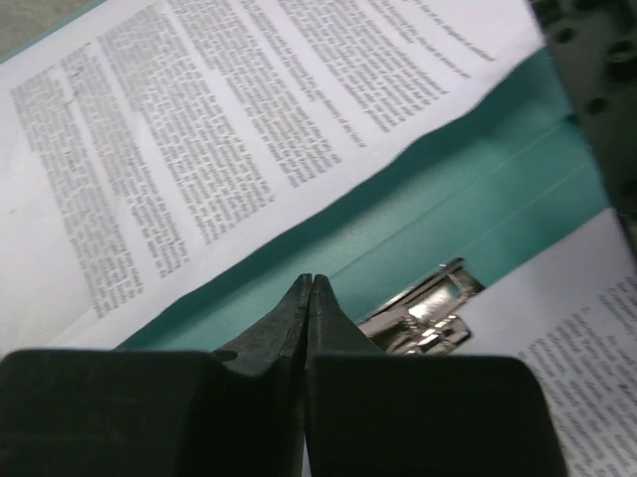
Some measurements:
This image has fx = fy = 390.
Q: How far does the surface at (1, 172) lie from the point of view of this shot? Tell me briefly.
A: The distance between the lens and the surface at (1, 172) is 214 millimetres.
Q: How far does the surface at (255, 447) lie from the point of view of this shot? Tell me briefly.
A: The distance between the lens and the surface at (255, 447) is 55 millimetres.
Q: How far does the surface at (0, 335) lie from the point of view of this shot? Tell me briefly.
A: The distance between the lens and the surface at (0, 335) is 184 millimetres.
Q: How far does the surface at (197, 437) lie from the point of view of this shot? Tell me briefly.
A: The distance between the lens and the surface at (197, 437) is 33 millimetres.
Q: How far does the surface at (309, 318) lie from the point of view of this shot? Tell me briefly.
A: The distance between the lens and the surface at (309, 318) is 99 millimetres.
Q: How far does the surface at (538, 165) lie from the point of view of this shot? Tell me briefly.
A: The distance between the lens and the surface at (538, 165) is 167 millimetres.
